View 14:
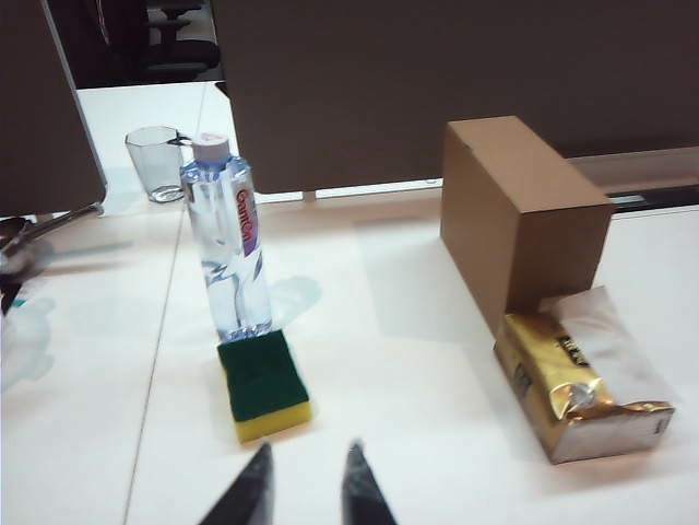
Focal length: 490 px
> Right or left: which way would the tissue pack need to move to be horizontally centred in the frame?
left
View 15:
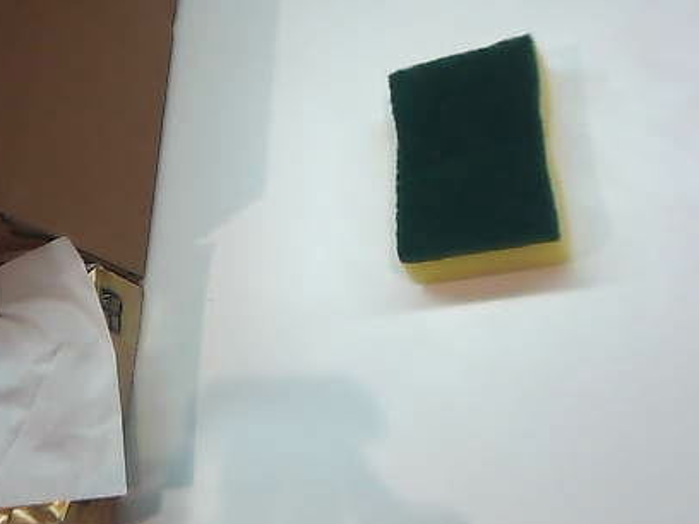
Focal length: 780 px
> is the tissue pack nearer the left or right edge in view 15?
left
